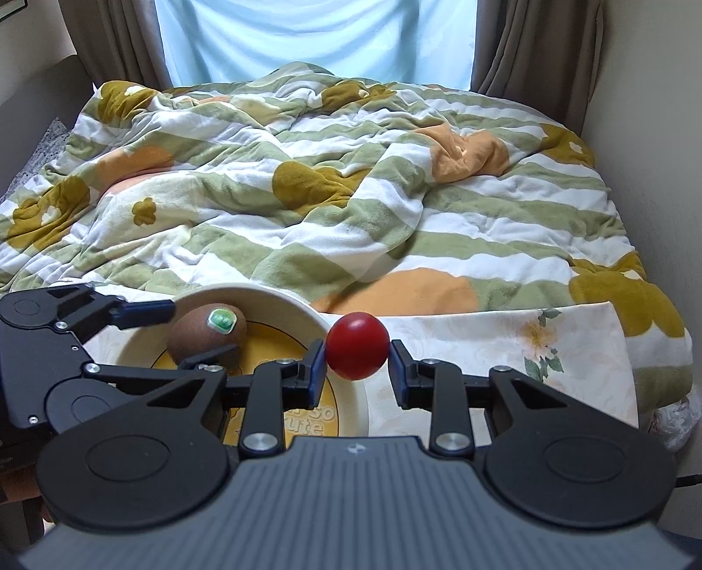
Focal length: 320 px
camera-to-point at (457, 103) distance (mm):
858
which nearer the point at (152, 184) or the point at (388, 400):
point at (388, 400)
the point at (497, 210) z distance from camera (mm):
590
